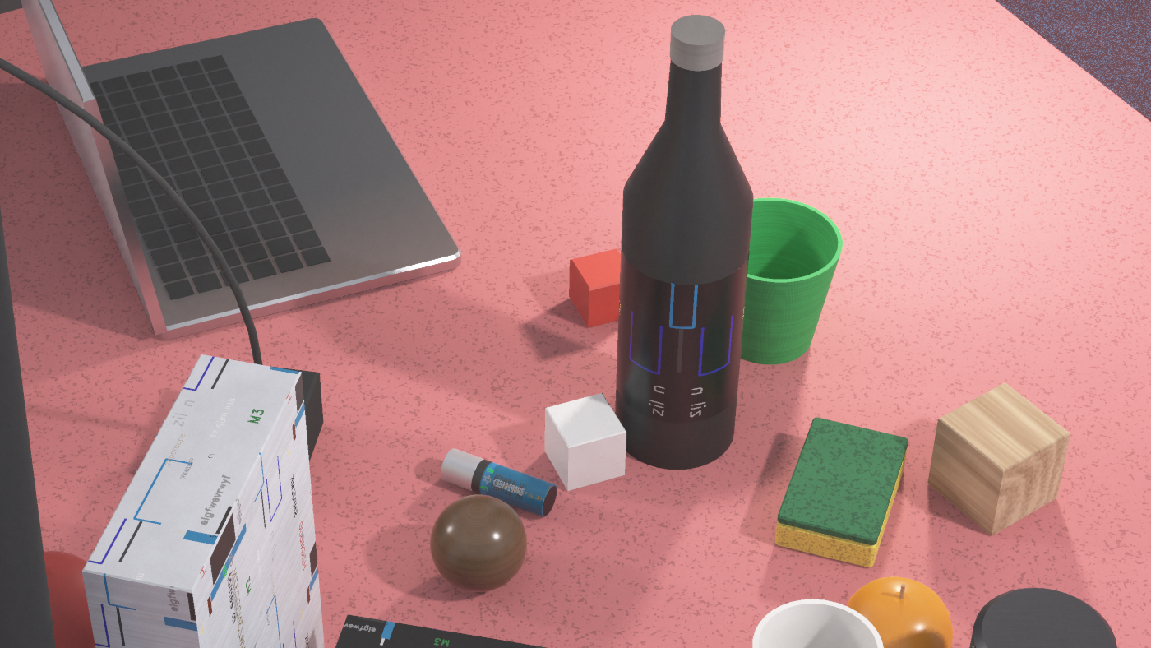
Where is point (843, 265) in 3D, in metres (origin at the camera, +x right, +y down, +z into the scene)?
(0.185, -0.040, 1.598)

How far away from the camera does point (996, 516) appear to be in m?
1.394

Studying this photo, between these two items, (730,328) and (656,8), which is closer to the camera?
(730,328)

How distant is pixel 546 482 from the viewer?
1.406m

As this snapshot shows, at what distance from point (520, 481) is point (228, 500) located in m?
0.328

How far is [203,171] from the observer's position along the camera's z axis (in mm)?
1646

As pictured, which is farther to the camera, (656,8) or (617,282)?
(656,8)

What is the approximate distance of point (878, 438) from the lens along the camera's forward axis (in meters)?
1.431

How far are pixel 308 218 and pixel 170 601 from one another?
57.7cm

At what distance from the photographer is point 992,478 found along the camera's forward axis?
1379mm

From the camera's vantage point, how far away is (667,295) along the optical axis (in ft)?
4.440

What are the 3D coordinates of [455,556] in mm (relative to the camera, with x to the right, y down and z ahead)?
(-69, 133, 1330)

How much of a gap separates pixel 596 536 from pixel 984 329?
325 mm

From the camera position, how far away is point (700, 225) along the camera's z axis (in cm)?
132.1

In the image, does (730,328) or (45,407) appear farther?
(45,407)

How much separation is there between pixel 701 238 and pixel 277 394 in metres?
0.287

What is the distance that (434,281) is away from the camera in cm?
157.8
